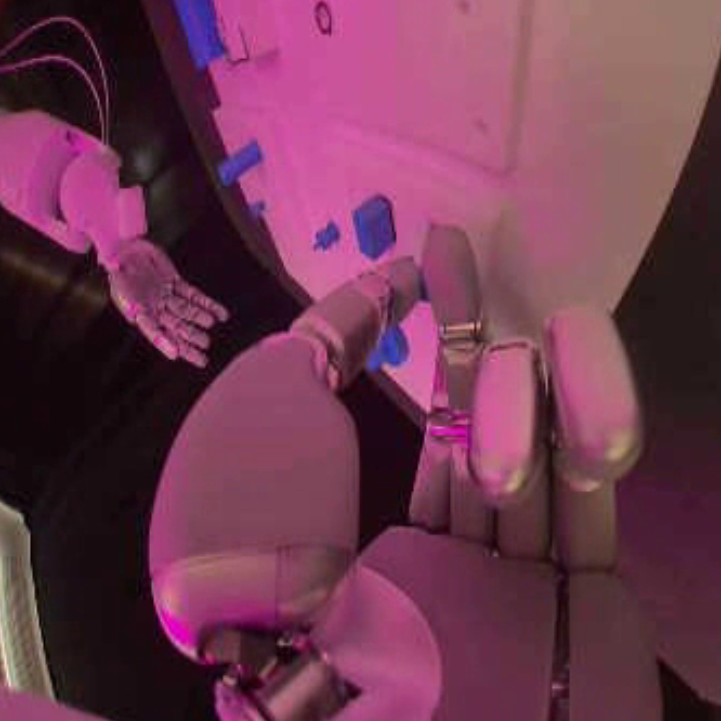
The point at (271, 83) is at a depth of 0.162 metres.
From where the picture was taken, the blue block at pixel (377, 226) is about 0.138 metres away.
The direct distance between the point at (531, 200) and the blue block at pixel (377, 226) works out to 0.074 metres.
